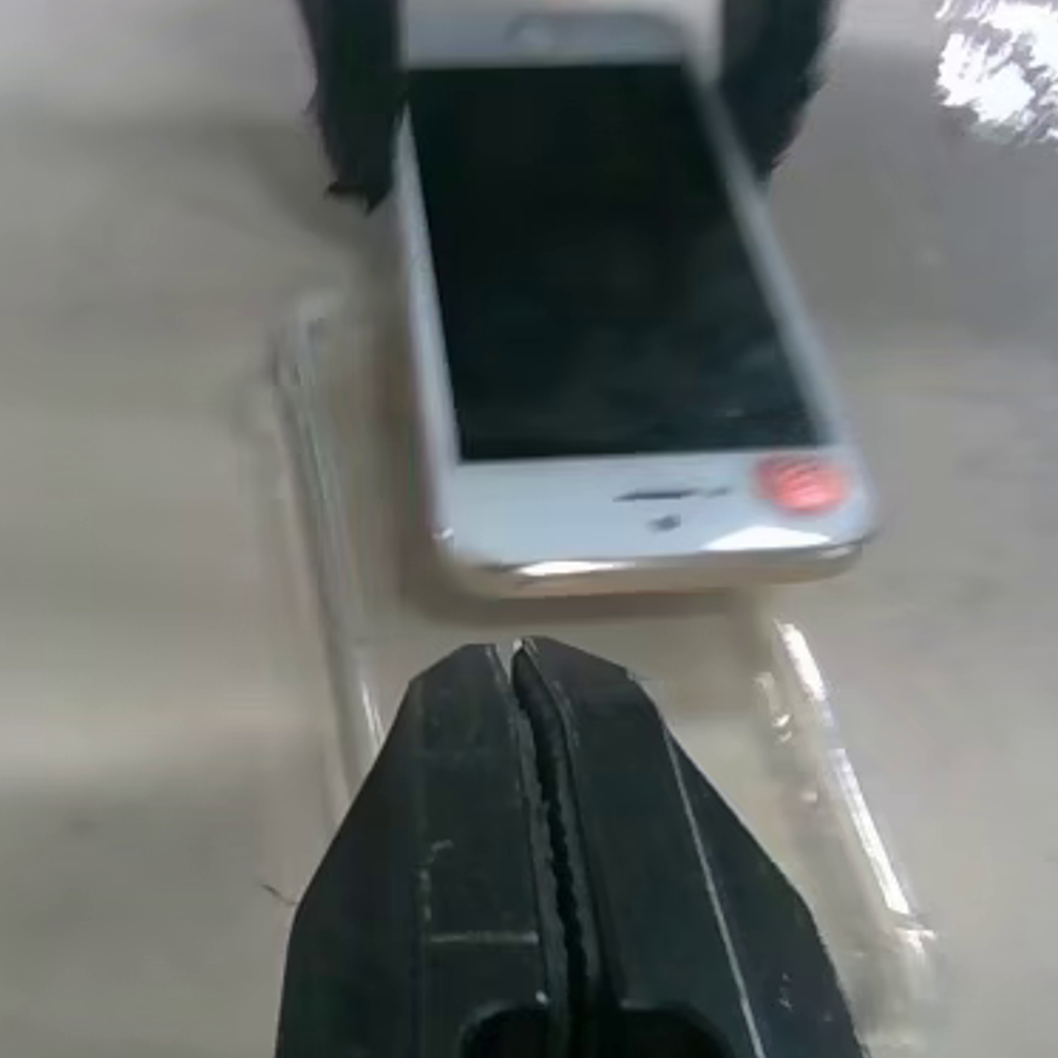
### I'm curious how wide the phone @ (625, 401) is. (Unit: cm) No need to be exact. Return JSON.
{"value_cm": 5}

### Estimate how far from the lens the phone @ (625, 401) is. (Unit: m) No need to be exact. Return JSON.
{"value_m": 0.14}

